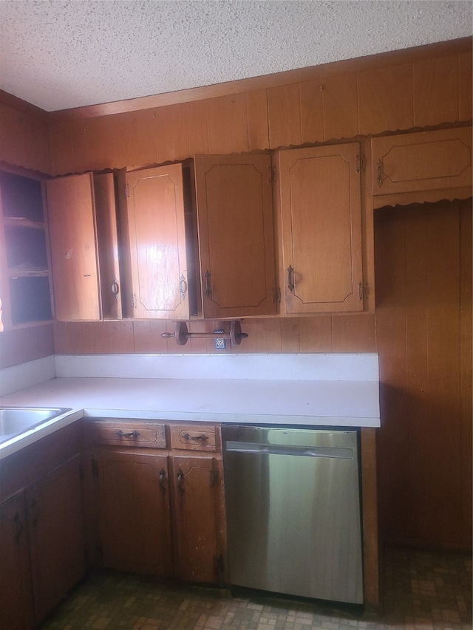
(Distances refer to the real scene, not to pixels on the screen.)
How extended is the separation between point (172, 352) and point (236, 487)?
0.94 meters

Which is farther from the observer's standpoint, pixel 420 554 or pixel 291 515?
pixel 420 554

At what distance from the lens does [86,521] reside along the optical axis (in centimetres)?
222

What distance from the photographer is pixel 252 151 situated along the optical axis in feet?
7.14

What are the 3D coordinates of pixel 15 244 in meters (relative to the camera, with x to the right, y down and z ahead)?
(-1.21, -0.39, 2.47)

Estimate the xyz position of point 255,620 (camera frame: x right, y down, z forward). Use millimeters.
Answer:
(81, 1313, 1938)

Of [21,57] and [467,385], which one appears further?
[467,385]

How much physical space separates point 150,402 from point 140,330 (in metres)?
0.64

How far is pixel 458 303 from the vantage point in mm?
2238

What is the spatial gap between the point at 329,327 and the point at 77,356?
155 centimetres

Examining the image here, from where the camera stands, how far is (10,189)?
2.46 metres

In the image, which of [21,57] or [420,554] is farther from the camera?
[420,554]

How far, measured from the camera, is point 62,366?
9.34 ft

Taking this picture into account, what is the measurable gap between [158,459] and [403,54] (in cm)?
210

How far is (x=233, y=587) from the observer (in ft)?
6.77

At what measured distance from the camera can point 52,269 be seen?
8.27ft

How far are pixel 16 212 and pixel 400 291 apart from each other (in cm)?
211

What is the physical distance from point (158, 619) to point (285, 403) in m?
1.09

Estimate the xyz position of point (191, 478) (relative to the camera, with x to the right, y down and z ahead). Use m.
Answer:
(-0.21, 0.75, 2.06)

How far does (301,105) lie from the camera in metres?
2.11

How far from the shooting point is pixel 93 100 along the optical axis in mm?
2330
